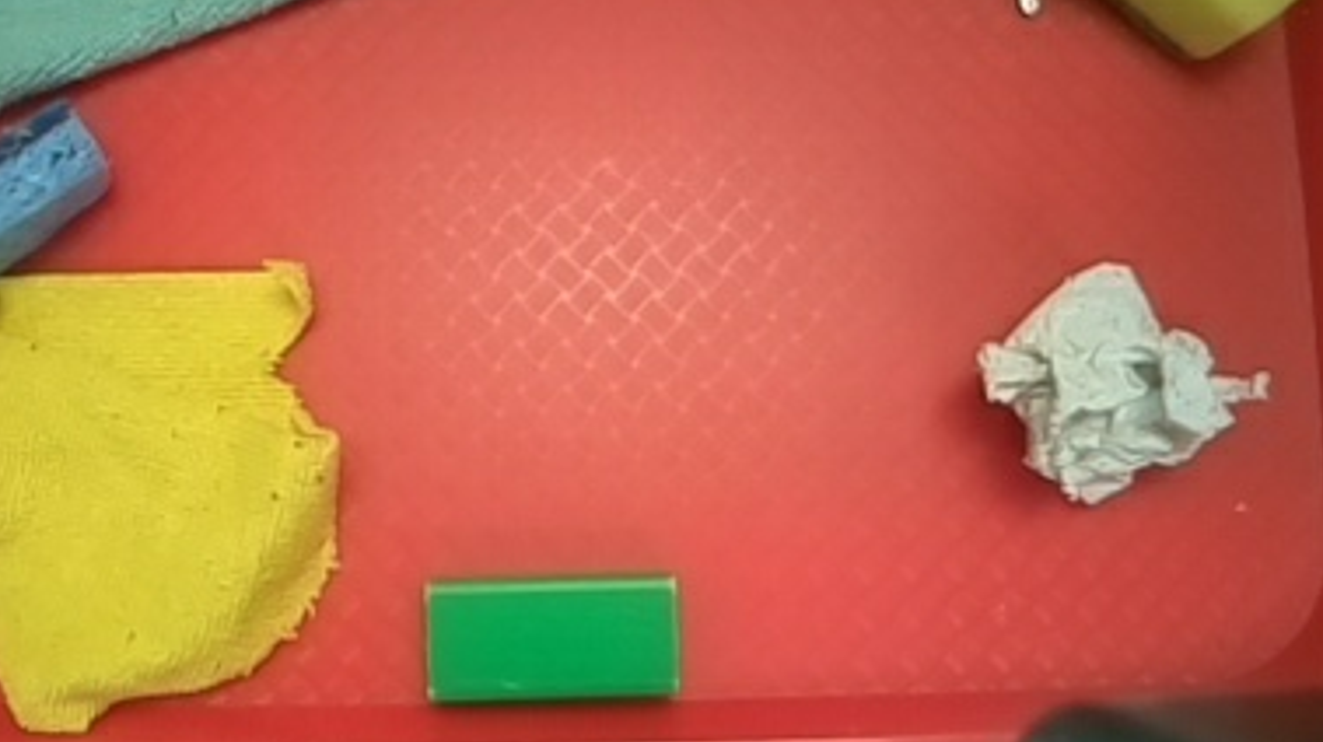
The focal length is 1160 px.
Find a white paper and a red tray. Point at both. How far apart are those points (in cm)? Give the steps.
White paper: at (1107, 376), depth ≈ 25.7 cm
Red tray: at (677, 71), depth ≈ 30.3 cm
Gap in the image plane ≈ 12.6 cm
Depth gap = 30.3 − 25.7 = 4.6 cm
Total distance = √(gap in the image plane² + depth gap²) = √(12.6² + 4.6²) = 13.4 cm
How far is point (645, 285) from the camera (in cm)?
29.9
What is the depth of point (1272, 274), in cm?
30.2
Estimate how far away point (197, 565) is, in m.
0.284
